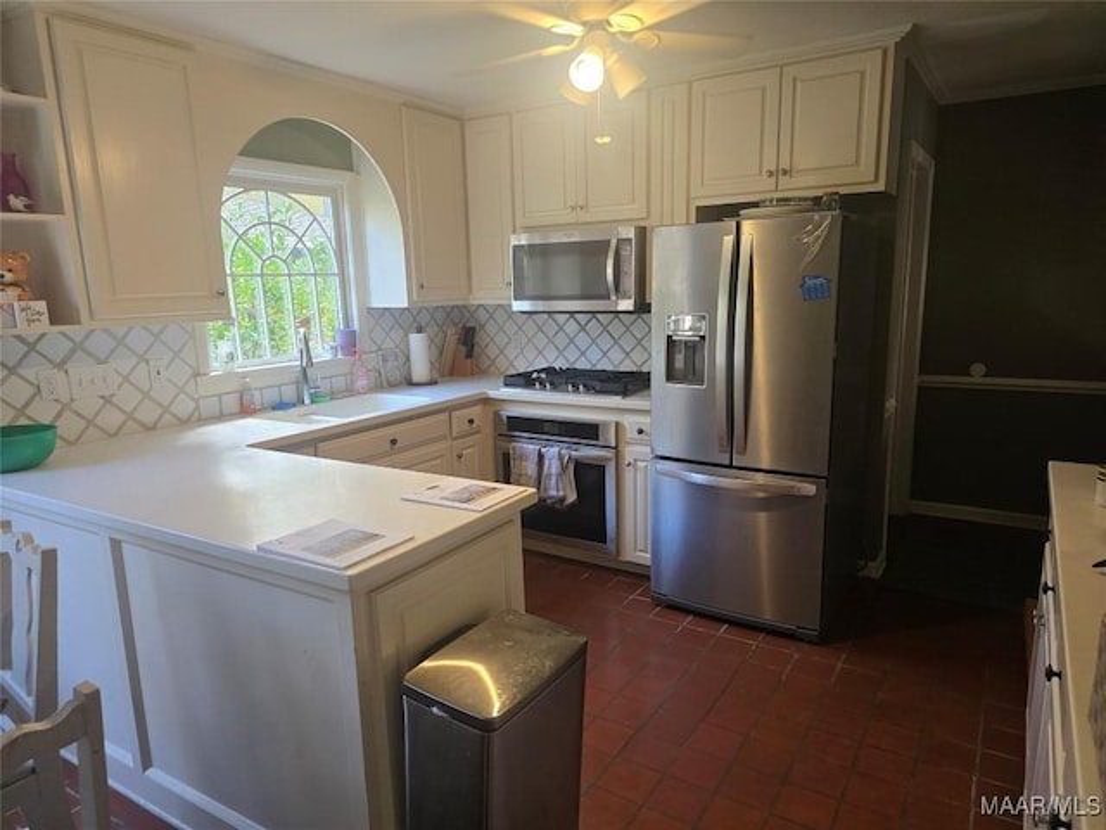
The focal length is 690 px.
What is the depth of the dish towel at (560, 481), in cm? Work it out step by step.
Opposite edges: (557, 446), (557, 507)
Physical size ≈ 30.7 cm
Apparent size = 507 - 446 = 61 px
Distance = focal length × physical size / apparent size = 690 × 30.7 / 61 = 347.3 cm
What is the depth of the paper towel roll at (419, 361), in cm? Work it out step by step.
Opposite edges: (418, 331), (422, 385)
Physical size ≈ 30.2 cm
Apparent size = √((422 - 418)² + (385 - 331)²) = 54 px
Distance = focal length × physical size / apparent size = 690 × 30.2 / 54 = 385.9 cm
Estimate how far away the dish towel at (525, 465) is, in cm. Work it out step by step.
Opposite edges: (525, 443), (525, 486)
Physical size ≈ 21.9 cm
Apparent size = 486 - 443 = 43 px
Distance = focal length × physical size / apparent size = 690 × 21.9 / 43 = 351.4 cm
